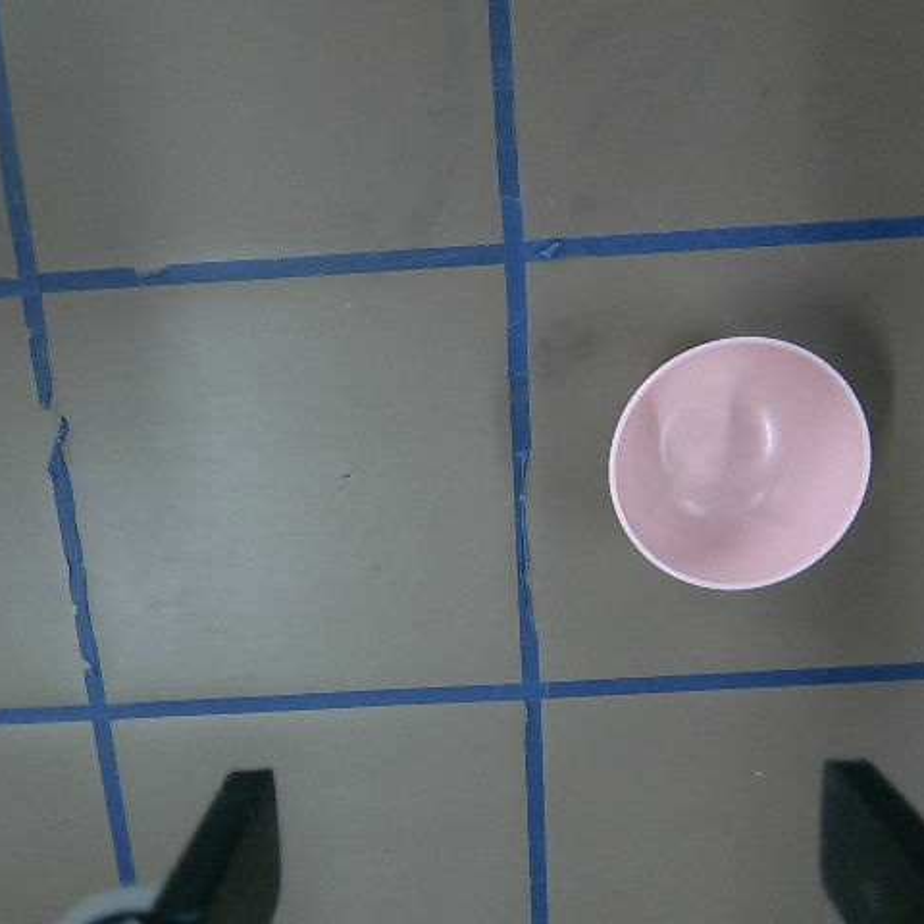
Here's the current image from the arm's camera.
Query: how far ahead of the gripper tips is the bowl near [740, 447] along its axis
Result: About 0.306 meters, forward only.
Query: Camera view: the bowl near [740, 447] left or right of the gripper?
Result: That's right.
